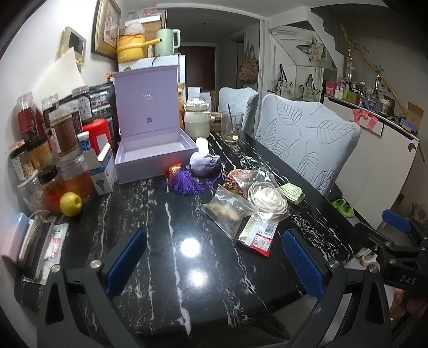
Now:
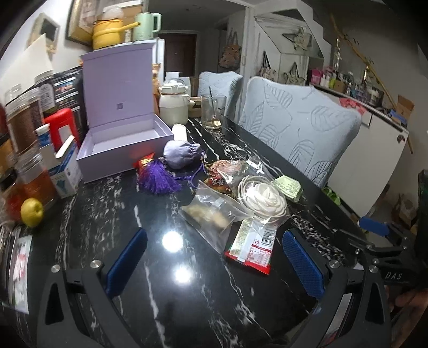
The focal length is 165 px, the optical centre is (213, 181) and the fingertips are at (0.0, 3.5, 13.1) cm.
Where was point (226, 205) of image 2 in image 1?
[238, 202]
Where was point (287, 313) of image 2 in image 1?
[282, 290]
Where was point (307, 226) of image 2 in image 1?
[305, 224]
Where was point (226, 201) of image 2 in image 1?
[238, 200]
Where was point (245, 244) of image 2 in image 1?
[251, 233]
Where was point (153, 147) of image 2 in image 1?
[181, 157]
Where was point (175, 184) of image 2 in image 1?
[199, 188]
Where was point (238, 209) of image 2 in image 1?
[247, 206]
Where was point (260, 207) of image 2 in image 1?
[265, 206]
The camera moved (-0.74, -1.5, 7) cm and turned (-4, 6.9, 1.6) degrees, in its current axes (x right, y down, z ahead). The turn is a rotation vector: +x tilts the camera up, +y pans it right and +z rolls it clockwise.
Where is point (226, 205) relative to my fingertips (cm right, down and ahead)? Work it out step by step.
Same point in image 1: (238, 202)
Lens distortion: small
Corrected for the turn = (238, 202) rotated by (4, -6.9, -1.6) degrees = (218, 190)
Disparity in y = 190 − 205 = -15 px
Pixels from centre = 190 − 181 = 9 px
Depth = (focal length × move down − pixels from centre × move ahead) ÷ disparity = (165 × (-1.5) − 9 × 7) ÷ (-15) = (-247.5 − 63) ÷ (-15) = -310.5 ÷ (-15) = 20.7 cm
Right of the camera = (x − centre x) × depth ÷ focal length = (226 − 213) × 20.7 ÷ 165 = 1.6 cm
Down from the camera = (y − centre y) × depth ÷ focal length = (205 − 181) × 20.7 ÷ 165 = 3.0 cm
From the fingertips = (right, down, depth) − fingertips = (1.6, 3.0, 20.7) − (0.0, 3.5, 13.1) = (1.6, -0.5, 7.6) cm
Between the fingers? no
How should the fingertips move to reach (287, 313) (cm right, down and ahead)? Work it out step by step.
Same point in image 1: (282, 290)
Lens distortion: too large to triangulate
Depth ≈ 12.6 cm
Right of the camera ≈ 8.5 cm
Down from the camera ≈ 15.0 cm
From the fingertips = (right, down, depth) − fingertips = (8.5, 15.0, 12.6) − (0.0, 3.5, 13.1) = (8.5, 11.5, -0.5) cm
Between the fingers? no
